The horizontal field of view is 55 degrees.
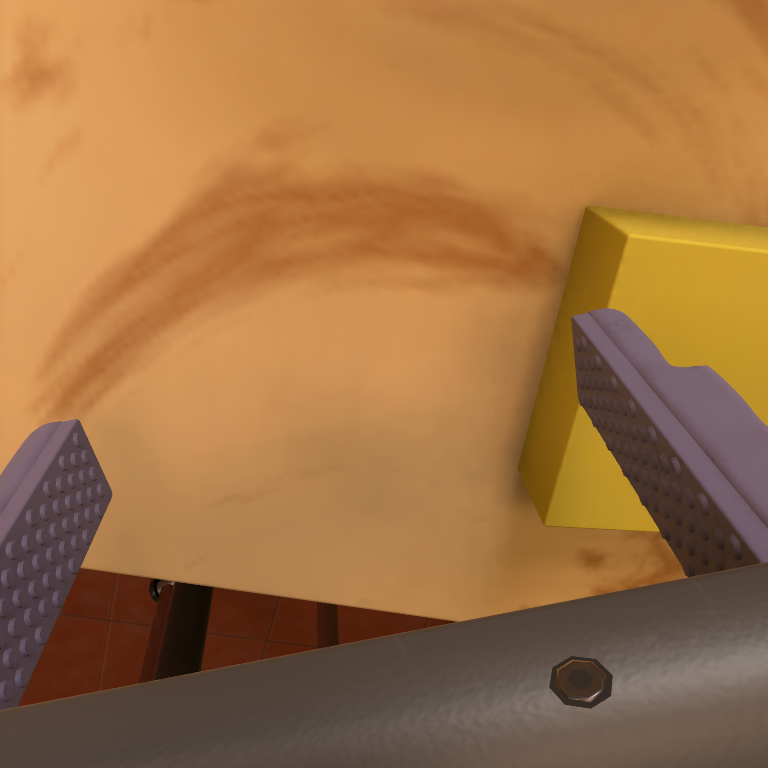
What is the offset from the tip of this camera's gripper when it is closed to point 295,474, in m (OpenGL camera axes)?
(-0.015, -0.021, -0.061)

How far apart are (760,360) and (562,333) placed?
0.05 m

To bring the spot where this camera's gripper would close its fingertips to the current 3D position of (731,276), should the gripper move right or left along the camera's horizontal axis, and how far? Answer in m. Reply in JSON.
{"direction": "right", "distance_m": 0.090}

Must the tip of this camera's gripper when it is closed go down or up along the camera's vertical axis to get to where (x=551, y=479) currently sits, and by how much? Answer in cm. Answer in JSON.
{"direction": "down", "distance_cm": 2.0}

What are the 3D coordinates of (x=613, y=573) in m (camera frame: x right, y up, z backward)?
(0.076, -0.063, -0.243)

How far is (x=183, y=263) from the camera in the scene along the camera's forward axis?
182 mm

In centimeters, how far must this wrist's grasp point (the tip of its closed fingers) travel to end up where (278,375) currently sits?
5.0

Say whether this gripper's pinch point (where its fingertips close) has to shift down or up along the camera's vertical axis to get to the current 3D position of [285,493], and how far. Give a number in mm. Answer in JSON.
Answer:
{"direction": "down", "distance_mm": 27}

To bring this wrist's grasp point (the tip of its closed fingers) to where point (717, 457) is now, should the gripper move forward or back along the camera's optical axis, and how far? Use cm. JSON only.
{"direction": "back", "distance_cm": 5.5}

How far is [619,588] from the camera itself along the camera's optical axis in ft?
0.81

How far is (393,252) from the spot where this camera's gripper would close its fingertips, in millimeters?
53

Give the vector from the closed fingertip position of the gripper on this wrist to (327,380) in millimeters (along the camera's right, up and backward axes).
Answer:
(-5, 6, -48)

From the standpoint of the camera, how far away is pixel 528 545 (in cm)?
23.4

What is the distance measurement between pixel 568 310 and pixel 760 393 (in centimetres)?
5.1

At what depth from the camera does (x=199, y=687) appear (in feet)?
0.21

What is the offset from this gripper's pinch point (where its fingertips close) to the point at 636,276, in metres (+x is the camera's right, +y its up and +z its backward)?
(0.068, 0.029, -0.013)

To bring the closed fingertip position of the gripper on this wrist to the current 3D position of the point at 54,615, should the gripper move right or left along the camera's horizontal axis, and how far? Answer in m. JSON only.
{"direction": "left", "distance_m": 0.046}

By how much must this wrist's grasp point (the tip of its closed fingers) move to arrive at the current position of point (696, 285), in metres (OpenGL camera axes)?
(0.082, 0.028, -0.015)

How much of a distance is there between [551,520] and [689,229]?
81 mm

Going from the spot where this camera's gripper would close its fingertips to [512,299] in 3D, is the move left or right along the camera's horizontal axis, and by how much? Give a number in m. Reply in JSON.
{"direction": "right", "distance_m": 0.045}
